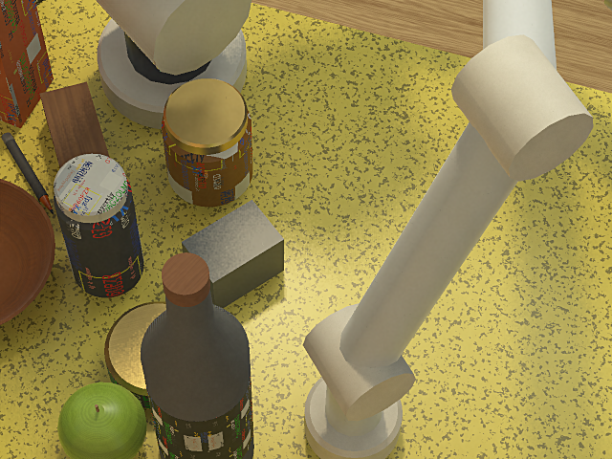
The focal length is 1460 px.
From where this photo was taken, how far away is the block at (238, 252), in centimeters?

approx. 120.4 centimetres

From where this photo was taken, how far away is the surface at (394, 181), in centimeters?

approx. 130.5 centimetres

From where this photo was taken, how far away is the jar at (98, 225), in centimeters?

approx. 113.6 centimetres

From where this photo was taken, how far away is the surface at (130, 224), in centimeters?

approx. 116.6 centimetres

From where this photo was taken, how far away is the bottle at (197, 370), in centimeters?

approx. 98.1 centimetres

